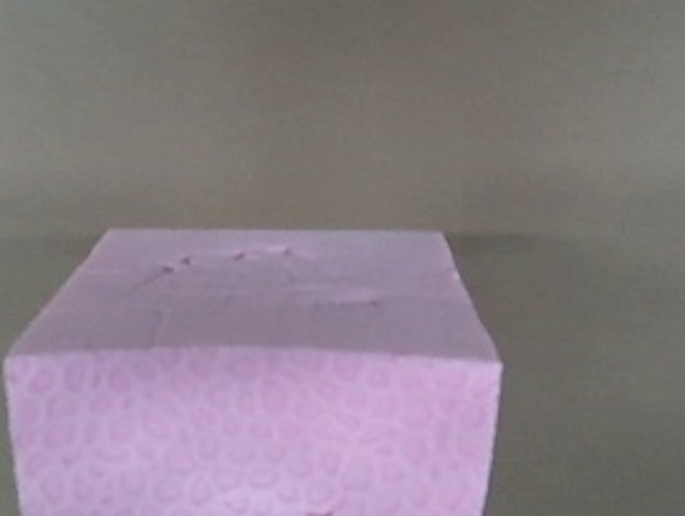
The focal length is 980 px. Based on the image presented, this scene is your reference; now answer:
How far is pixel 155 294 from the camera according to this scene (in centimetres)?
14.3

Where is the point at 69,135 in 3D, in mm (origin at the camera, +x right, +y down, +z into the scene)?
(-59, -26, 208)

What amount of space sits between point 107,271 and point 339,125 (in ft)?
0.24

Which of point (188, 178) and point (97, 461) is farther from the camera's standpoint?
point (188, 178)

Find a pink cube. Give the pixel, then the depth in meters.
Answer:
[254,469], 0.123 meters

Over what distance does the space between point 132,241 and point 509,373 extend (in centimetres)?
9.3

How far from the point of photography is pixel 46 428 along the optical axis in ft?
0.40

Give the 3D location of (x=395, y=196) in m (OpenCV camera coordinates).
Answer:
(0.011, -0.014, 0.213)

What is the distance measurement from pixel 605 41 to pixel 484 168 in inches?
1.45

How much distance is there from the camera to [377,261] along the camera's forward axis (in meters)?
0.17

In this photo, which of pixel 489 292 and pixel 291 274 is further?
pixel 489 292

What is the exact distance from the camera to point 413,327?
0.13m

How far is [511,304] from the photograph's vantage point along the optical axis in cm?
21.9

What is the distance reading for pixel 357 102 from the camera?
0.682 feet

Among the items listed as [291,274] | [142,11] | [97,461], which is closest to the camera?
[97,461]

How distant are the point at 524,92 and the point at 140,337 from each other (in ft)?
0.38

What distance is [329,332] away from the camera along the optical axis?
12.8 cm

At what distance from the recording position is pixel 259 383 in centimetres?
12.1
